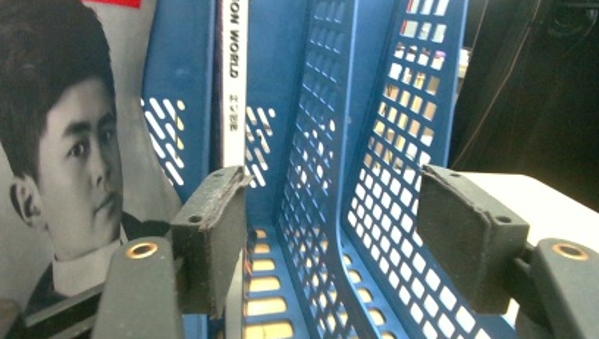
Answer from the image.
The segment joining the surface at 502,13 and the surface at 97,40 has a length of 159 cm.
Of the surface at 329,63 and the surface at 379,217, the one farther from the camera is the surface at 379,217.
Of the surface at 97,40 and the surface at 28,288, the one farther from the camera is the surface at 97,40.
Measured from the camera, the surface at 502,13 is 131 cm away.
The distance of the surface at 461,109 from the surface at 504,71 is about 22 cm.
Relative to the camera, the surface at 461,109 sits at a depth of 147 cm.
